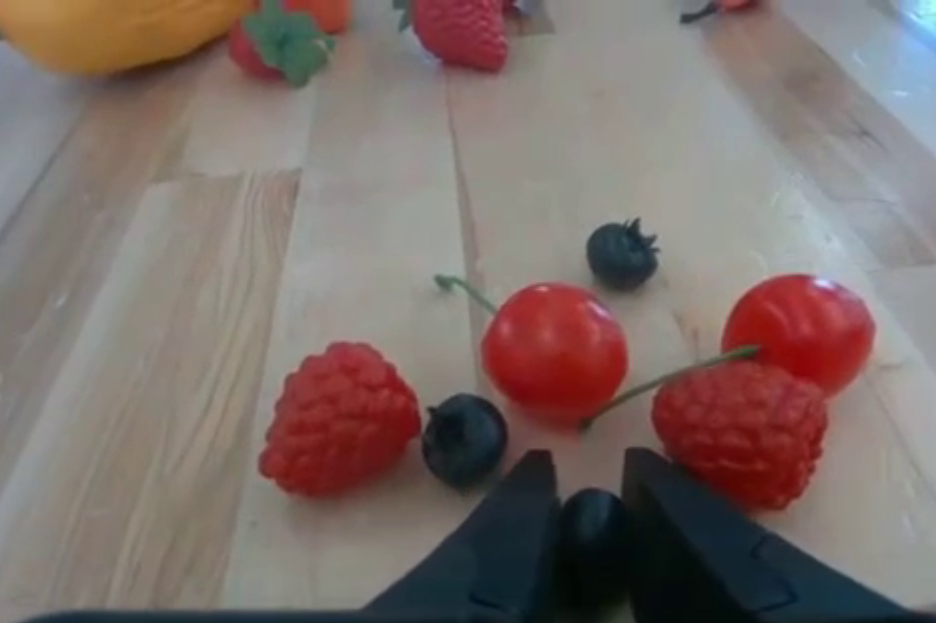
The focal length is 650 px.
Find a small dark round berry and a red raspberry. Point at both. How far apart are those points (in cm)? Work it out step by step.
Small dark round berry: at (463, 437), depth ≈ 11.0 cm
Red raspberry: at (343, 429), depth ≈ 10.5 cm
Offset across the image ≈ 1.9 cm
Depth offset = 11.0 - 10.5 = 0.5 cm
Distance = √(offset across the image² + depth offset²) = √(1.9² + 0.5²) = 2.0 cm
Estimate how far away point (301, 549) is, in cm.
10.9
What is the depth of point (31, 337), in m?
0.14
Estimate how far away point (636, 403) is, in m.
0.13
